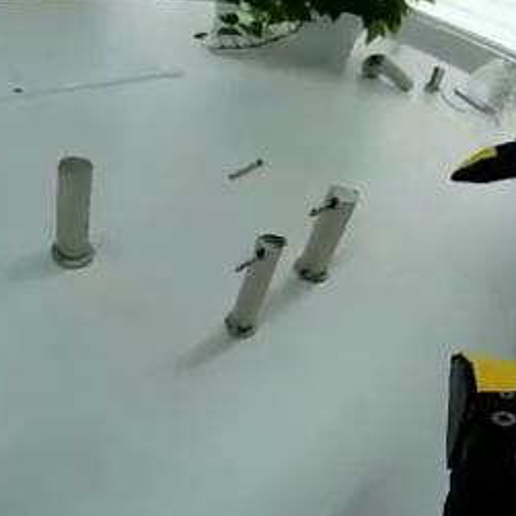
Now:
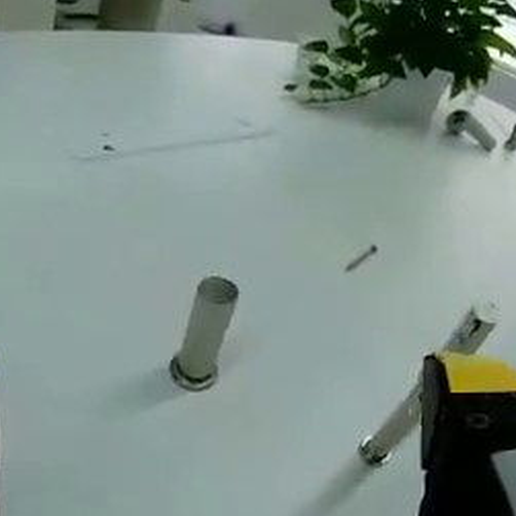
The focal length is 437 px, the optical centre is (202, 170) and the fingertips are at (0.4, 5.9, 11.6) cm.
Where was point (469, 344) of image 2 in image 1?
[332, 225]
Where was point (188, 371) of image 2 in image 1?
[65, 251]
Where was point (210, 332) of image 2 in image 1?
[76, 210]
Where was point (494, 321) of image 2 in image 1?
[353, 201]
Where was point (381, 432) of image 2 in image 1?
[239, 302]
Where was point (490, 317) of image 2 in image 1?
[349, 198]
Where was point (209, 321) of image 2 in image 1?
[74, 197]
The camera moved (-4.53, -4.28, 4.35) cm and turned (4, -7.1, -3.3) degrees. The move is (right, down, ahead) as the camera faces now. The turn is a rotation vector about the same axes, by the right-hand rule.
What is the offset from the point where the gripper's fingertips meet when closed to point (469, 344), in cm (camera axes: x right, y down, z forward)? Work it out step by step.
Same point in image 1: (332, 225)
Lens distortion: too large to triangulate
Depth: about 20.6 cm
Right of the camera: about 15.7 cm
Down from the camera: about 10.2 cm
From the fingertips = (right, down, depth) - fingertips = (15.7, 10.2, 20.6) - (0.4, 5.9, 11.6) = (15.3, 4.3, 9.0) cm
Between the fingers? no
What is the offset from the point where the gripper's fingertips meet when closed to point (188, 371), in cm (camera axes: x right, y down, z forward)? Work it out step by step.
Same point in image 1: (65, 251)
Lens distortion: too large to triangulate
Depth: about 21.2 cm
Right of the camera: about -0.7 cm
Down from the camera: about 10.5 cm
From the fingertips = (right, down, depth) - fingertips = (-0.7, 10.5, 21.2) - (0.4, 5.9, 11.6) = (-1.1, 4.6, 9.6) cm
Between the fingers? no
